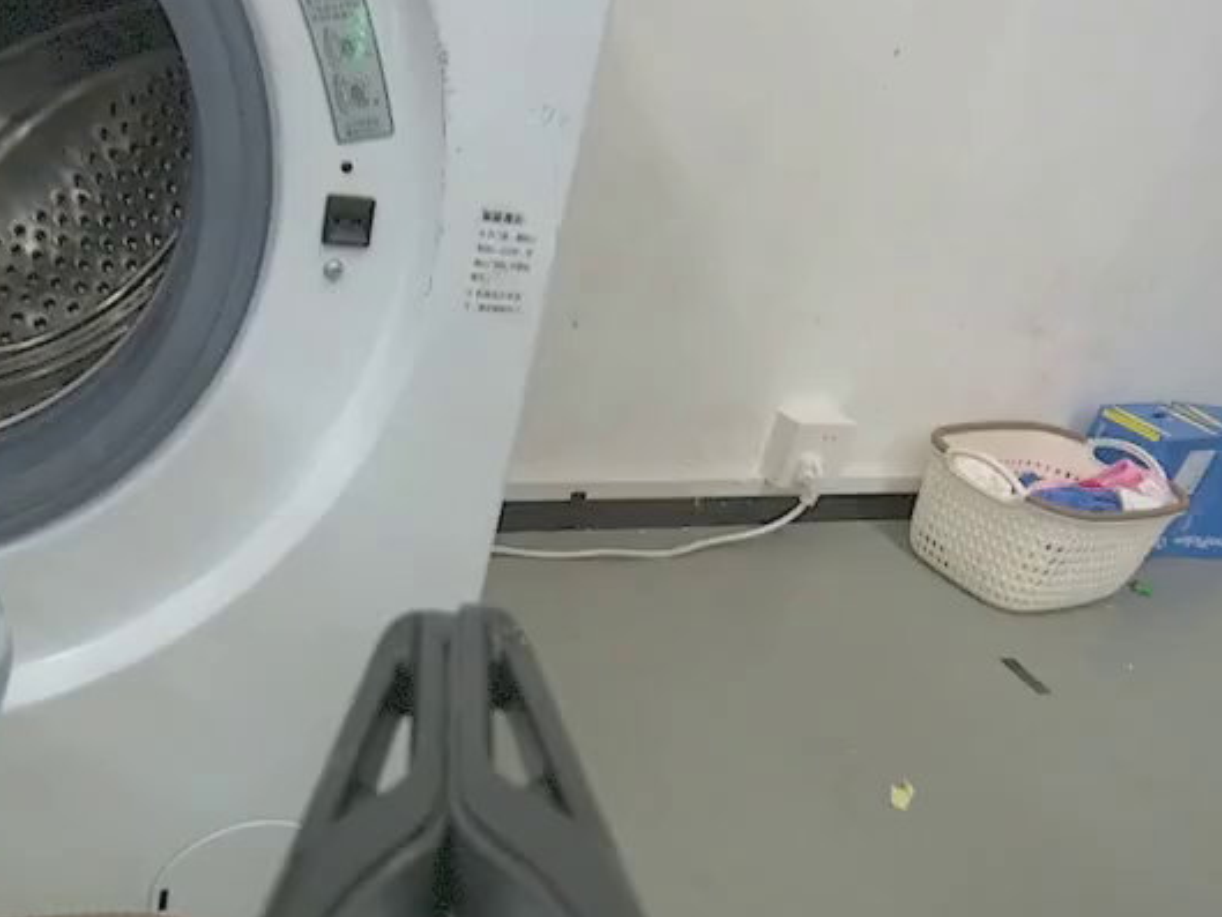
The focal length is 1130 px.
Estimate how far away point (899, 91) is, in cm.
116.3
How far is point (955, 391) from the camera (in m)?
1.427
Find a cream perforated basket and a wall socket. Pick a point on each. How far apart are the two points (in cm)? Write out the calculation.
Cream perforated basket: at (1036, 557), depth ≈ 132.6 cm
Wall socket: at (811, 426), depth ≈ 133.7 cm
Difference across the image ≈ 30.8 cm
Depth difference = 133.7 - 132.6 = 1.1 cm
Straight-line distance = √(difference across the image² + depth difference²) = √(30.8² + 1.1²) = 30.8 cm
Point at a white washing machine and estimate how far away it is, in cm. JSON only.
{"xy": [31, 38], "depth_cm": 71.7}
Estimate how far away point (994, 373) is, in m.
1.433
